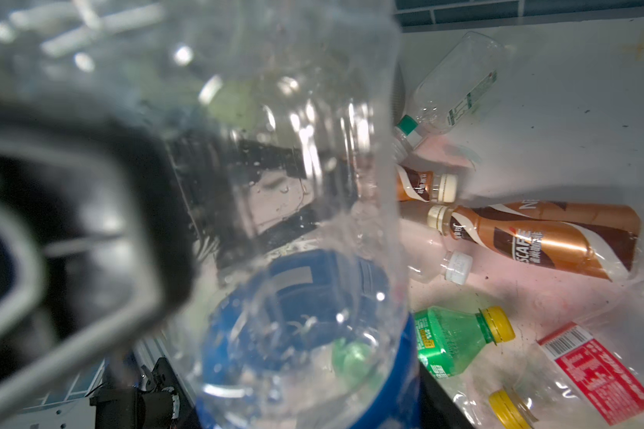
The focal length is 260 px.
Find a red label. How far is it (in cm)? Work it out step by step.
Position in the image: (605, 382)
Endpoints: (579, 389), (615, 357)
Span in the image = √((615 − 579)² + (389 − 357)²) = 48 px
True span ≈ 3.3 cm
Depth = focal length × true span ÷ span in the image = 260 × 3.3 ÷ 48 = 17.9 cm
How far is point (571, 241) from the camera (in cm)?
21.7
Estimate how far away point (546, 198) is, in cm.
28.3
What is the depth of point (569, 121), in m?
0.29
